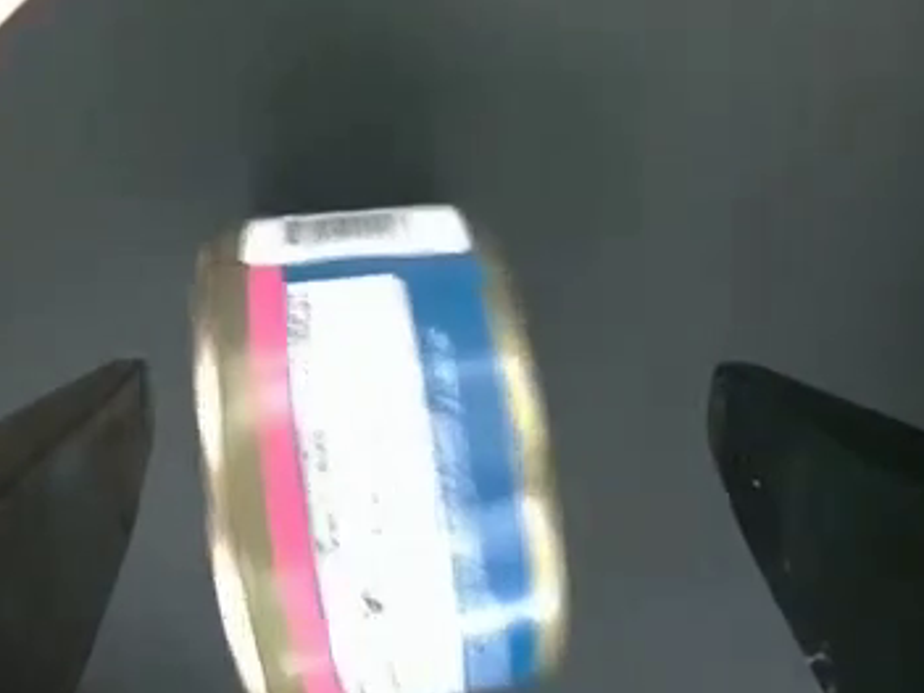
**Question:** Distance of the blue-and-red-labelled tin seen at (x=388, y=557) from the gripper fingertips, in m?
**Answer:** ~0.02 m.

